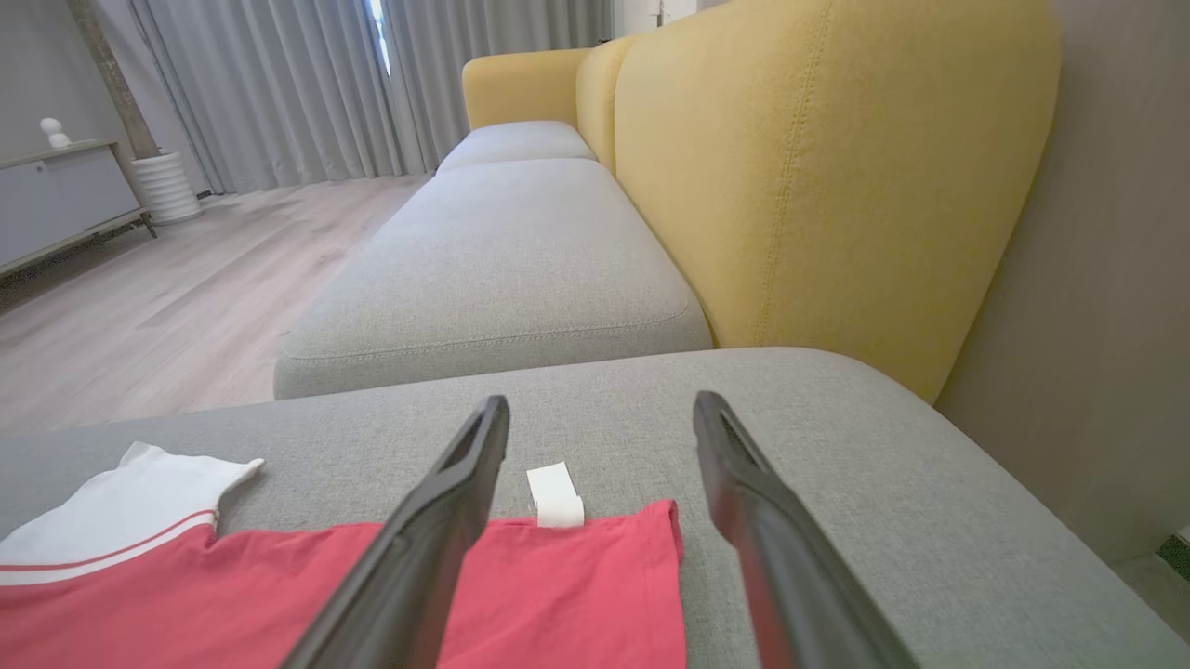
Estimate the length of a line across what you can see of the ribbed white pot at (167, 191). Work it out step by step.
Actual size ≈ 34.0 cm
Opposite edges: (156, 157), (177, 221)
Size in pixels = √((177 − 156)² + (221 − 157)²) = 67 px
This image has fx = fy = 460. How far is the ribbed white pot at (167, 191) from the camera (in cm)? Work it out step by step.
Distance from the camera = focal length × actual size ÷ size in pixels = 460 × 34.0 ÷ 67 = 233.4 cm
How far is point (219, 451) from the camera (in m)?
0.33
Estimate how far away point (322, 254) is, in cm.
188.0
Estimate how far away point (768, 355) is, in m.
0.44
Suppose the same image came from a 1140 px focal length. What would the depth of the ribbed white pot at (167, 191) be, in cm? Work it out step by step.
Distance from the camera = focal length × actual size ÷ size in pixels = 1140 × 34.0 ÷ 67 = 578.5 cm
